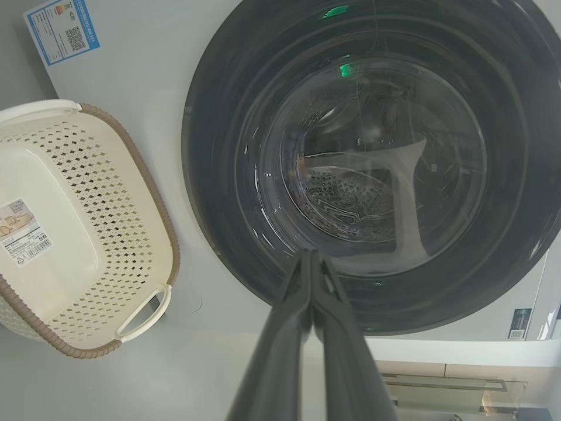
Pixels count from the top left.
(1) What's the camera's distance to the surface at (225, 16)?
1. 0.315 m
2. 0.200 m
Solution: 1
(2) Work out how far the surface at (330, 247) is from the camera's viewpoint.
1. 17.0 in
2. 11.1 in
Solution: 1
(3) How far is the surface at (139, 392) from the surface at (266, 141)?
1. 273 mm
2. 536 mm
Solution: 2
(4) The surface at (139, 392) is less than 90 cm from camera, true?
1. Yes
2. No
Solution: 1
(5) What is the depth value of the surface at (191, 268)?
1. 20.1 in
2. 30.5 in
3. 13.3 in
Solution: 1
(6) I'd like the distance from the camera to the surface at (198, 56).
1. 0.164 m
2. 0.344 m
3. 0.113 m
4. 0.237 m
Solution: 2
